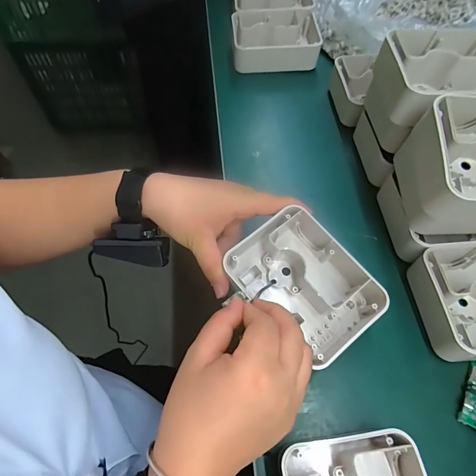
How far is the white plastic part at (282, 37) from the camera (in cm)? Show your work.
Edges: (233, 41), (322, 41)
Physical span ≈ 13.7 cm
Span in the image = 322 − 233 = 89 px
Focal length ≈ 340 px
Distance = focal length × physical span / span in the image = 340 × 13.7 / 89 = 52.3 cm
